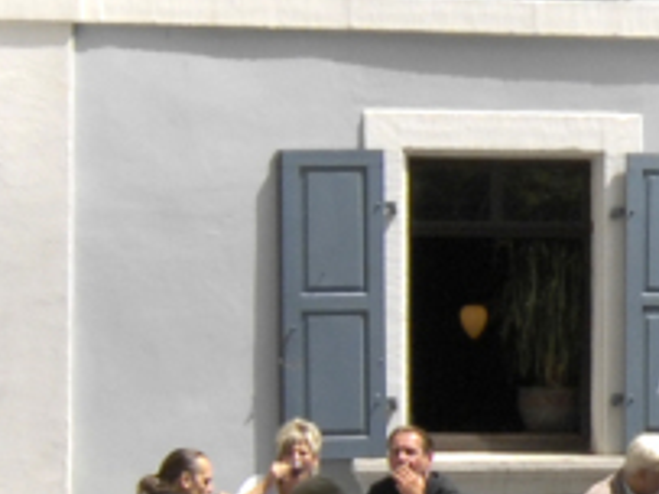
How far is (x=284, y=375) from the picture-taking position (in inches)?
621

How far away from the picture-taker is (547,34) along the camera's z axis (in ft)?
51.6

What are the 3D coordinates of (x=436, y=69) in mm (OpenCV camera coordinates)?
(297, -487, 15737)

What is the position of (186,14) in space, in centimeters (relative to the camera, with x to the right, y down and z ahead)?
(-38, -63, 1555)

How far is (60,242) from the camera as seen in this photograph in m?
15.6

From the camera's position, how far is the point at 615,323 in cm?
1586

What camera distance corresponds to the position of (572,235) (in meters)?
16.0

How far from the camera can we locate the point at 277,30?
1565 cm

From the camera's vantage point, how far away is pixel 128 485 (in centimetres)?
1585

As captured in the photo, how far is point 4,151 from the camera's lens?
15.5m

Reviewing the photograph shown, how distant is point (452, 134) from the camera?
51.4 feet

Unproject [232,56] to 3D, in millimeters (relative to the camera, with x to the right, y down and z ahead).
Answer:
(-260, -518, 15664)
